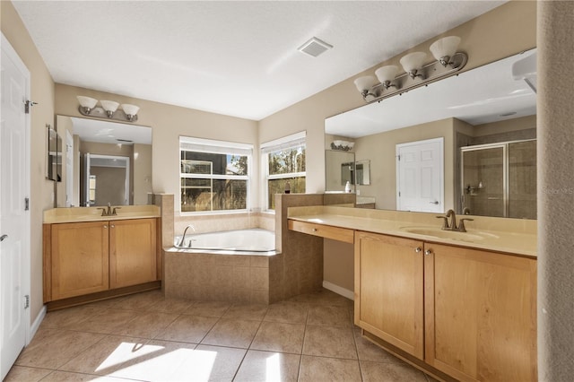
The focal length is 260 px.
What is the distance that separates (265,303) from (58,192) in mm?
2493

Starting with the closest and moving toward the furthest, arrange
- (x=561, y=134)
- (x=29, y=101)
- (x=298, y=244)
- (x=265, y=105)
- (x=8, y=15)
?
(x=561, y=134), (x=8, y=15), (x=29, y=101), (x=298, y=244), (x=265, y=105)

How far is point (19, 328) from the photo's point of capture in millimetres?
1795

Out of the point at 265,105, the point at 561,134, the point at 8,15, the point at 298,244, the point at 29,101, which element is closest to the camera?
the point at 561,134

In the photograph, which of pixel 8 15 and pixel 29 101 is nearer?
pixel 8 15

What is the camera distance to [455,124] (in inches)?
77.7

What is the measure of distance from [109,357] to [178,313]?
669 mm

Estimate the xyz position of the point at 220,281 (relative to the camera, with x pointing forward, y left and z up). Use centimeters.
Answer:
(267, 69, -93)

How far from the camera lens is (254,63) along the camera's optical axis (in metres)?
2.46

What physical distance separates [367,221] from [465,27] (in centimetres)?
165

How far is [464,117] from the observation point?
1928mm

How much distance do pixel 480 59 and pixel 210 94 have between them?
2.70m

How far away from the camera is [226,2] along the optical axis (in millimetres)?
1694

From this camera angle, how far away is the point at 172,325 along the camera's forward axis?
7.22ft

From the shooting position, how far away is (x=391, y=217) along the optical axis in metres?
2.37

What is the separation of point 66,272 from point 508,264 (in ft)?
11.3

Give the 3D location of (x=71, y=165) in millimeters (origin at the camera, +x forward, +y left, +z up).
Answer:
(2875, 2384, 282)

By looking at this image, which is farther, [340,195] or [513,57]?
[340,195]

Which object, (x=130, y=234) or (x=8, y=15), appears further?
(x=130, y=234)

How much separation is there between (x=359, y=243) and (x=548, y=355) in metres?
1.58

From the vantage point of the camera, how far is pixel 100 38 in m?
2.06

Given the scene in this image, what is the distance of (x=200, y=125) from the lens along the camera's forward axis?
12.4ft

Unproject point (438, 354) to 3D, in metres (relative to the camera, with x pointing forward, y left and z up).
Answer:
(1.50, -0.87, -0.94)
